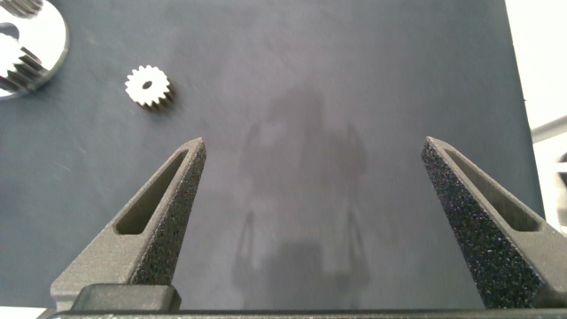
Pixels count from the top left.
Which is more close to camera, the surface at [374, 50] or the surface at [130, 278]? Answer: the surface at [130, 278]
From this vantage point, how far off is the surface at [99, 190] in cm? Answer: 28.8 centimetres
How far off is the surface at [99, 190] from the surface at [374, 50] in cm? Answer: 33.4 centimetres
What is the depth value of the surface at [191, 60] in cm? Answer: 32.6 centimetres
Looking at this photo, what's the depth of the surface at [23, 220] in cm? Answer: 28.0 centimetres
